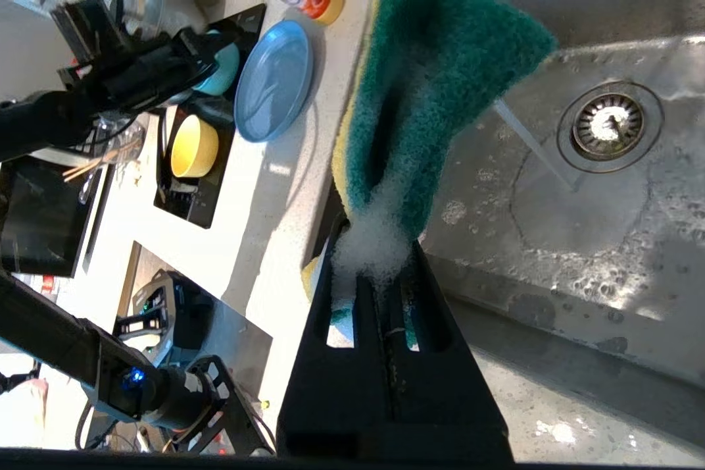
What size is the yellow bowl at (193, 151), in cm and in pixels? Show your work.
True size ≈ 11.0 cm
Edges: (188, 177), (201, 120)
Size in pixels = √((201 - 188)² + (177 - 120)²) = 58 px
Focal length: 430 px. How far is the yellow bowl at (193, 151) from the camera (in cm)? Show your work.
Distance from the camera = focal length · true size / size in pixels = 430 · 11.0 / 58 = 81.6 cm
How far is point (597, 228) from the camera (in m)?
0.516
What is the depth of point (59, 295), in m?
1.482
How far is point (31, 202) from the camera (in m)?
1.257
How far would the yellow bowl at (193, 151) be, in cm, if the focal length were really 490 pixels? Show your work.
Distance from the camera = focal length · true size / size in pixels = 490 · 11.0 / 58 = 92.9 cm
